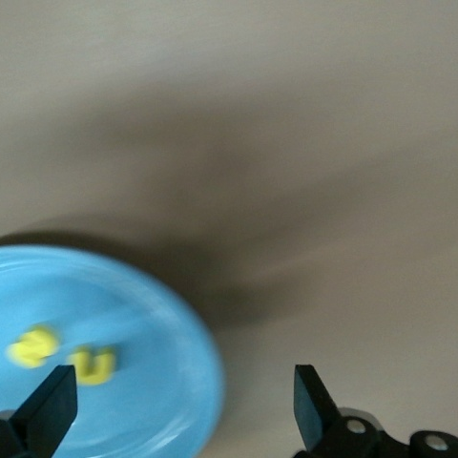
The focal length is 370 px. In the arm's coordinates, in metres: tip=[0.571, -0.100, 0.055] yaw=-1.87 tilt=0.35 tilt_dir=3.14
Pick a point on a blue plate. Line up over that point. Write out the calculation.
Blue plate: pixel (168, 315)
Going straight down, the gripper lands at: (182, 317)
Offset right in the picture ≈ -0.008 m
Offset up in the picture ≈ -0.002 m
Picture right, in the arm's axes = (cos(yaw), sin(yaw)) = (cos(-1.87), sin(-1.87)) = (-0.295, -0.956)
Picture up, in the arm's axes = (-sin(yaw), cos(yaw)) = (0.956, -0.295)
Move = offset right × picture right + offset up × picture up = -0.008 × (-0.295, -0.956) + (-0.002) × (0.956, -0.295) = (0.000, 0.008) m
Goal = tip + move = (0.571, -0.100) + (0.000, 0.008) = (0.571, -0.092) m
Length of the move = √(0.000² + 0.008²) = 0.008 m
Already lined up (within 0.02 m)? 0.008 < 0.02, so yes
